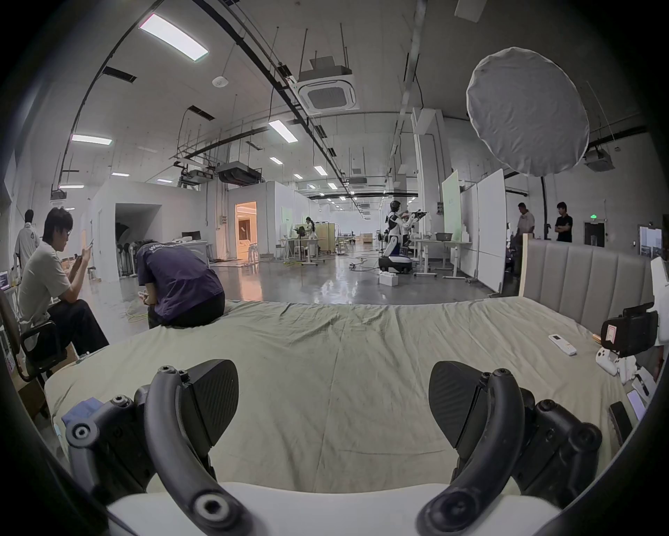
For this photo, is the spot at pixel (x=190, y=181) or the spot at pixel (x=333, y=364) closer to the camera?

The spot at pixel (x=333, y=364).

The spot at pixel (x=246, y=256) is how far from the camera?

Approximately 22.4 feet.

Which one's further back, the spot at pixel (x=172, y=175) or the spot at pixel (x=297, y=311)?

The spot at pixel (x=172, y=175).

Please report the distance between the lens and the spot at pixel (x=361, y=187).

Approximately 23.9 feet.

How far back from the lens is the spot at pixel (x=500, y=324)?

Approximately 2.0 feet.

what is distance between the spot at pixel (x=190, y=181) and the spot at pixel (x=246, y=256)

Approximately 11.9 feet.

